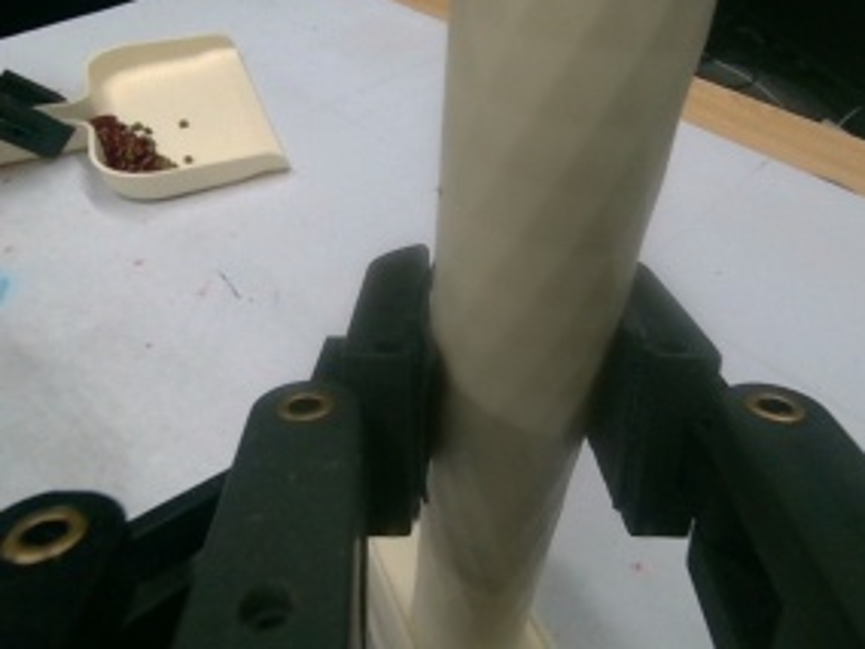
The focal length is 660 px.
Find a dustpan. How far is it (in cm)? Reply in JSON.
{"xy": [193, 102], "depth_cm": 44.7}
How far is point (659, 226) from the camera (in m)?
0.35
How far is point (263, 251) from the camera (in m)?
0.34
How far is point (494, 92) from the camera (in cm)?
6.1
